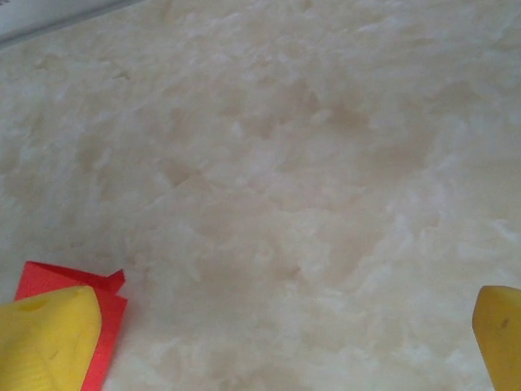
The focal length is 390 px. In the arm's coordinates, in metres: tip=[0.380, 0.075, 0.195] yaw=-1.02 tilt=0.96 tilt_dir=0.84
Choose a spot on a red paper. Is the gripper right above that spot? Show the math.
Red paper: pixel (111, 311)
Where the gripper would land: (391, 329)
Error right in the picture ≈ -0.215 m
Error up in the picture ≈ 0.016 m
Picture right, in the arm's axes = (cos(yaw), sin(yaw)) = (cos(-1.02), sin(-1.02)) = (0.523, -0.852)
Picture up, in the arm's axes = (-sin(yaw), cos(yaw)) = (0.852, 0.523)
Move = error right × picture right + error up × picture up = -0.215 × (0.523, -0.852) + 0.016 × (0.852, 0.523) = (-0.099, 0.192) m
Goal = tip + move = (0.380, 0.075) + (-0.099, 0.192) = (0.281, 0.267) m
Distance to move = √((-0.099)² + 0.192²) = 0.216 m
Lined up (within 0.02 m)? 0.216 ≥ 0.02, so no
